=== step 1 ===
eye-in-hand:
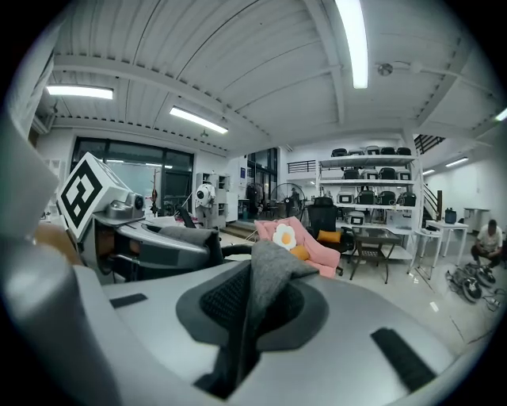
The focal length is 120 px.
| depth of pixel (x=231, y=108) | 2.08 meters |
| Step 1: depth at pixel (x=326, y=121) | 2.26 meters |
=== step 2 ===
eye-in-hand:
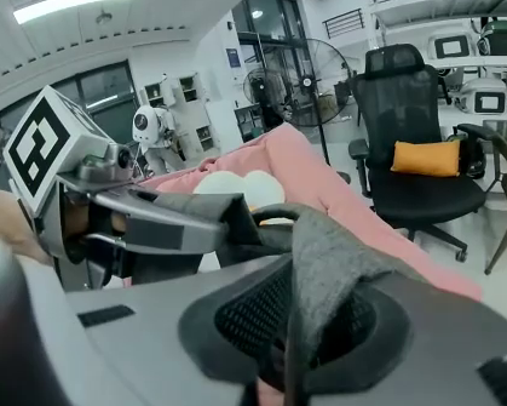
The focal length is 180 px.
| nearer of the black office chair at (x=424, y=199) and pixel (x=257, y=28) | The black office chair at (x=424, y=199) |
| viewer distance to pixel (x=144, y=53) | 2.55 meters |
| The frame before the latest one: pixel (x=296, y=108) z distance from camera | 2.02 meters |
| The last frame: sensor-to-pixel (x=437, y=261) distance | 0.72 meters |
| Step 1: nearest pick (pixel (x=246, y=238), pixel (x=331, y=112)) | Pixel (x=331, y=112) |
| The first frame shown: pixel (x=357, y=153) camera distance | 1.81 meters |
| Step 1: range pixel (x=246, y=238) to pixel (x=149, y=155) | 3.79 meters |
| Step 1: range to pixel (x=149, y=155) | 2.76 meters |
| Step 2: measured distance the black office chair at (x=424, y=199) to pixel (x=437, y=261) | 0.50 meters |
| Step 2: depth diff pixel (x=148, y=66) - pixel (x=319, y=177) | 2.15 meters |
